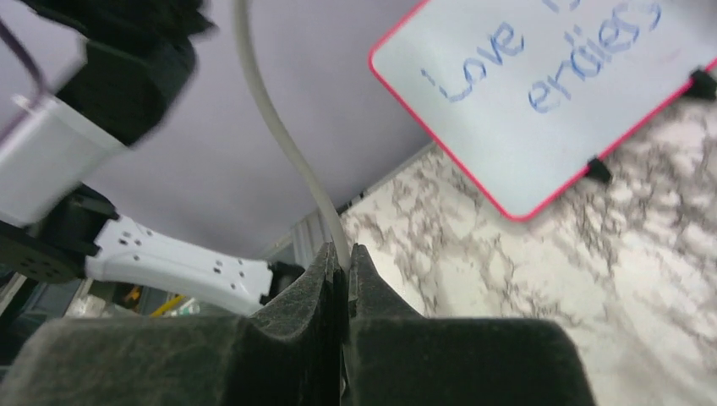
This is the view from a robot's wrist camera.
(1) whats closer to the camera the spot at pixel (636, 212) or the spot at pixel (308, 151)
Solution: spot at pixel (636, 212)
(2) how much behind the spot at pixel (667, 342) is the spot at pixel (539, 79)
[inches] No need to be exact. Number only.
Solution: 5
(3) I'm wondering how far the spot at pixel (667, 342) is from the spot at pixel (308, 151). [inches] No need to be exact. Number only.
Solution: 23
(4) For this photo, is the spot at pixel (599, 251) or the spot at pixel (469, 79) closer to the camera?
Solution: spot at pixel (599, 251)
(5) please estimate depth for the spot at pixel (571, 258)
[inches] No need to be exact. Number only.
Solution: 16
(6) I'd like to know the distance between the spot at pixel (571, 258) and the spot at pixel (636, 212). [inches] No need to be exact. Number only.
Solution: 3
